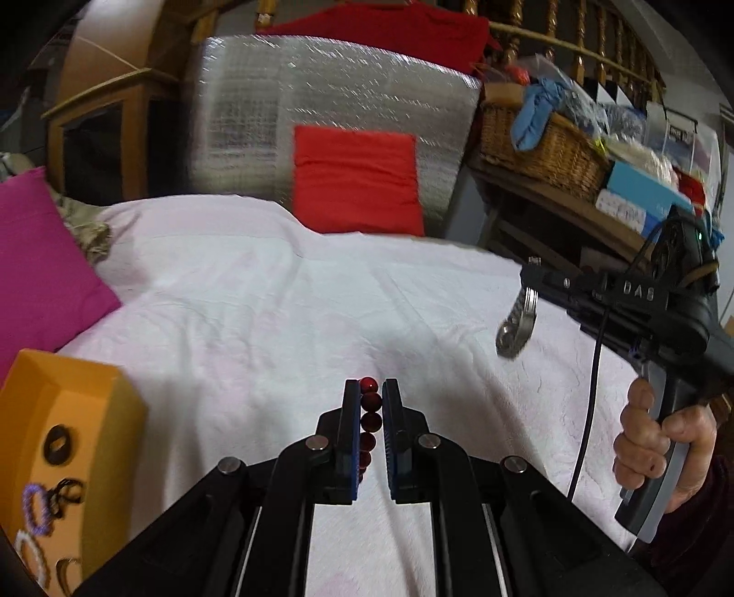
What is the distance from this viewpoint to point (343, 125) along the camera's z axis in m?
0.768

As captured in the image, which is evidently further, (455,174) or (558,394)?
(455,174)

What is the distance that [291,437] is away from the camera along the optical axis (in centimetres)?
22.7

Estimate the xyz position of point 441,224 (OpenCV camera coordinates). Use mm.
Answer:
(305, -369, 1076)

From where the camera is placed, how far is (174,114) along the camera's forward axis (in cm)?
57.2

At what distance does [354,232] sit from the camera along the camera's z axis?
73.1 cm

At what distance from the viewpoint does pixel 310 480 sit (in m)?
0.060

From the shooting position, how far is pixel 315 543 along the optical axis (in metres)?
0.155

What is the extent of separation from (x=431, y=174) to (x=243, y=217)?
0.732 meters

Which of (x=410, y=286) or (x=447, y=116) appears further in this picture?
(x=447, y=116)

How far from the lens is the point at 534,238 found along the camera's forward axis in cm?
96.6

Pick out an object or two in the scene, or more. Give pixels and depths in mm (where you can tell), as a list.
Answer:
- wicker basket [546, 147]: 556 mm
- magenta cushion [41, 266]
- watch [516, 328]: 189 mm
- white bedspread [275, 298]: 383 mm
- dark red bead bracelet [371, 419]
- silver foil panel [330, 106]: 715 mm

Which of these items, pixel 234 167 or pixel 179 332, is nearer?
pixel 179 332

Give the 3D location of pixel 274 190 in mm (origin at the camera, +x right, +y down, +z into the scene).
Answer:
(-313, -425, 853)

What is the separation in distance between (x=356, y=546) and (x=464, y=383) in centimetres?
21.0

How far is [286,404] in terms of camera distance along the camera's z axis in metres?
0.253

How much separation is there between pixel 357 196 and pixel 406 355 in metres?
0.563

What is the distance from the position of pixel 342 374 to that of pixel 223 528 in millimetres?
252
